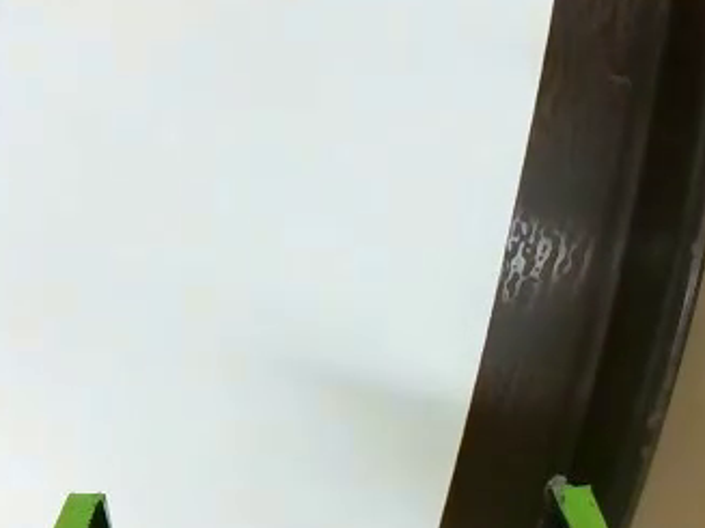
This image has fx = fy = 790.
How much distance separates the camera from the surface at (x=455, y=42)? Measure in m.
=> 0.204 m.
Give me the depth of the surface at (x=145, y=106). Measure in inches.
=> 9.4 in.
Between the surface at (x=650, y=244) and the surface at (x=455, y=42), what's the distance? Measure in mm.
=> 74 mm.
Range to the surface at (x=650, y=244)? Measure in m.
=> 0.191 m.
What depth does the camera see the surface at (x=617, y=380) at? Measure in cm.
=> 19.7 cm.
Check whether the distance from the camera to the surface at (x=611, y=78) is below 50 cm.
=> Yes.
